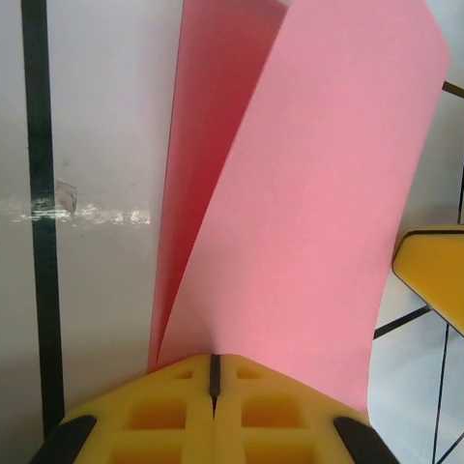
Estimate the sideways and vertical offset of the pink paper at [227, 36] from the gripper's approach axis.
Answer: It's 0.3 centimetres right and 7.4 centimetres up.
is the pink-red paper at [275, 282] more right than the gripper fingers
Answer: yes
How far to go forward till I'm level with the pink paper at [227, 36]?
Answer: The pink paper at [227, 36] is 2.9 centimetres ahead.
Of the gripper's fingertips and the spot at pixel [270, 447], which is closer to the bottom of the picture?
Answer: The spot at pixel [270, 447] is closer to the bottom edge than the gripper's fingertips.
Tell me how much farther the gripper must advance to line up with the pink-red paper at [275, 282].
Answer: Roughly 2.0 centimetres.
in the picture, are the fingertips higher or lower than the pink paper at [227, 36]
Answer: The fingertips are lower in the picture.
